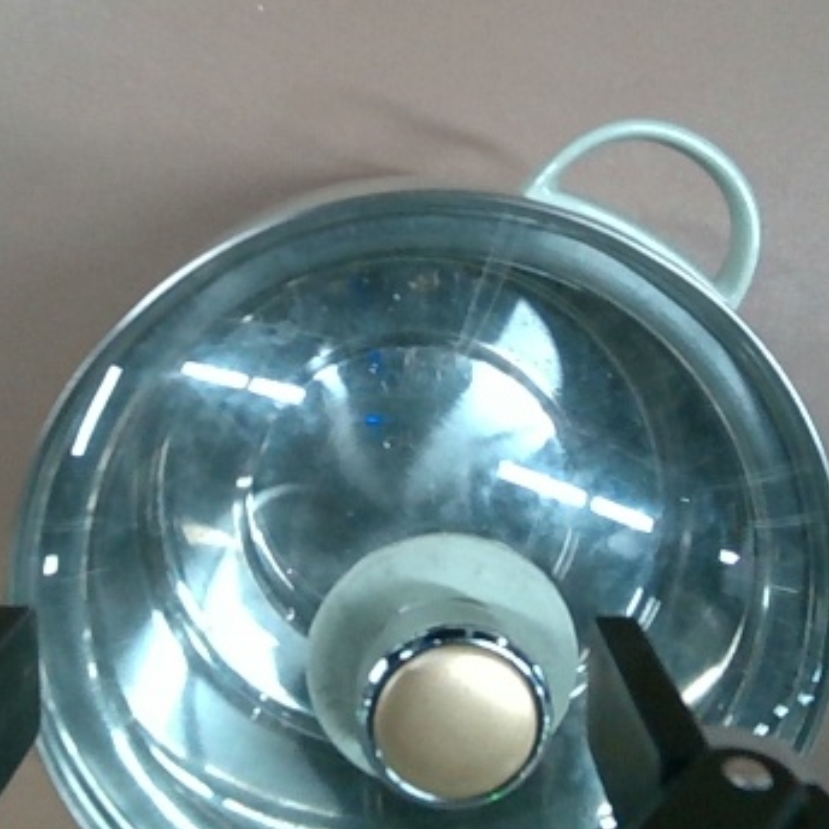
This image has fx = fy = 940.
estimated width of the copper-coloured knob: 3.7 cm
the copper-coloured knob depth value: 20.9 cm
